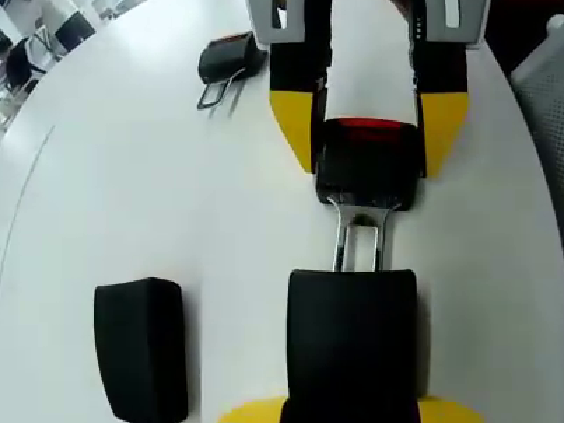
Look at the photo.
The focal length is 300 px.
### how about the point at (442, 273), is it farther than 8 centimetres from the camera
Reply YES or NO.
YES

### Quick one: the point at (156, 168) nearer the lens than the point at (202, 328)? Reply YES or NO.
NO

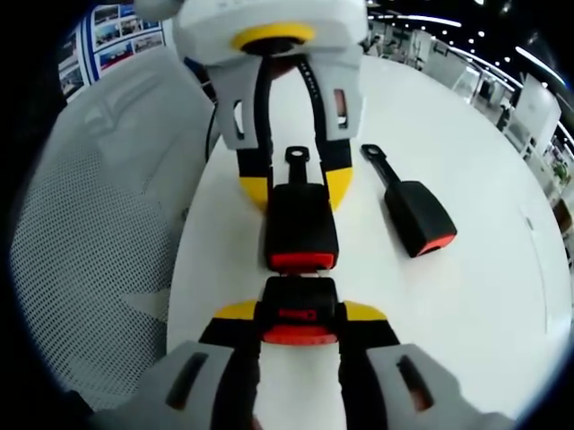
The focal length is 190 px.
### how about the point at (201, 270), is it farther than 7.4 centimetres from the camera
Reply YES or NO.
YES

### Quick one: the point at (441, 185) nearer the lens than the point at (456, 237)? Reply YES or NO.
NO

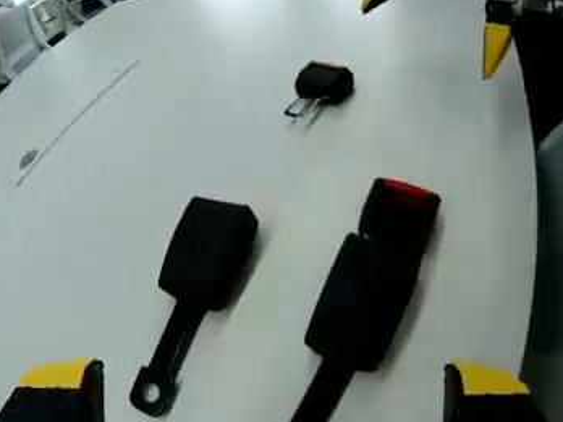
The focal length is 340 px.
### how about the point at (309, 55), is it farther than 50 centimetres from the camera
Reply YES or NO.
NO

### Quick one: the point at (118, 96) nearer the lens than the point at (49, 283)? Reply YES or NO.
NO

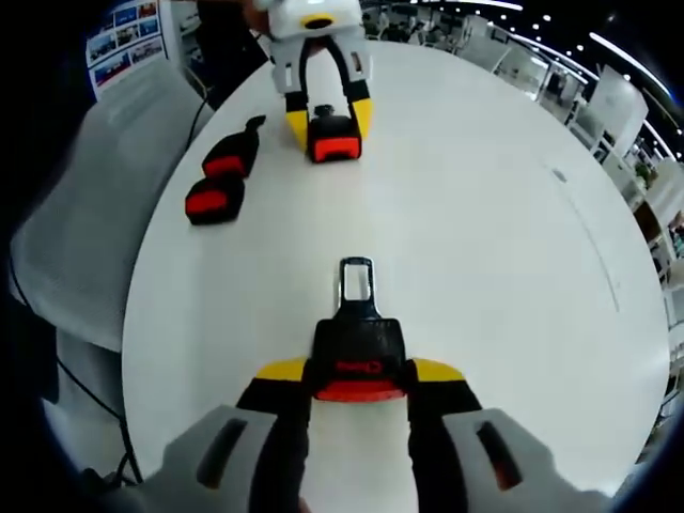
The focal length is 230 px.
### how about the point at (464, 98), is it farther than 21 centimetres from the camera
Reply YES or NO.
YES

### Quick one: the point at (516, 151) nearer the lens than the point at (286, 95)? Reply YES or NO.
NO

